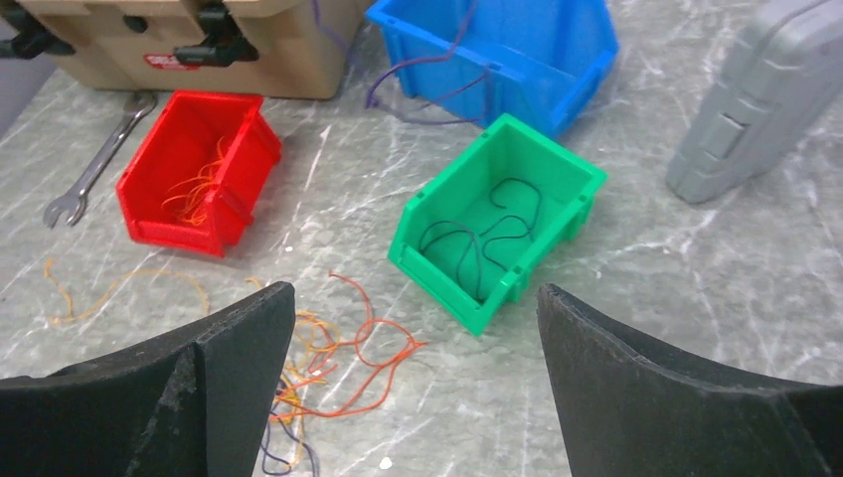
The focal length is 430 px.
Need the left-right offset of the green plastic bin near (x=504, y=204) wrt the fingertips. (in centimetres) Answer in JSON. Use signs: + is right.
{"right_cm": 8.6}

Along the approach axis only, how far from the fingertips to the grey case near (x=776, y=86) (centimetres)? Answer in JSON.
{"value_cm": 19.6}

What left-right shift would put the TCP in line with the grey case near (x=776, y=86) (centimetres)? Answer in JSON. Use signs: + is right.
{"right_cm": 25.2}

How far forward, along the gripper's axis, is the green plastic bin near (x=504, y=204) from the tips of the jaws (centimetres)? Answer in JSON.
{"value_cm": 24.6}

